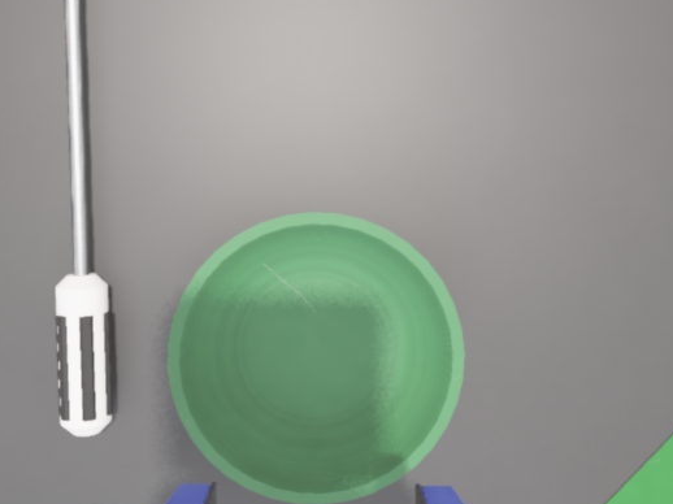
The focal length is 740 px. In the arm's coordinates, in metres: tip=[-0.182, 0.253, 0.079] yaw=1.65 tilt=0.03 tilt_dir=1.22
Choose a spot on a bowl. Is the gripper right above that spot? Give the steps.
Bowl: at (316, 357)
Where the gripper would land: (308, 382)
Offset right in the image ~ 0.003 m
Offset up in the image ~ 0.007 m
Image right, in the arm's axes = (cos(yaw), sin(yaw)) = (cos(1.65), sin(1.65)) = (-0.079, 0.997)
Image up, in the arm's axes = (-sin(yaw), cos(yaw)) = (-0.997, -0.079)
Move = offset right * image right + offset up * image up = 0.003 * (-0.079, 0.997) + 0.007 * (-0.997, -0.079) = (-0.007, 0.002) m
Goal = tip + move = (-0.182, 0.253) + (-0.007, 0.002) = (-0.189, 0.255) m
Length of the move = sqrt((-0.007)**2 + 0.002**2) = 0.007 m
Lined up (within 0.02 m)? 0.007 < 0.02, so yes
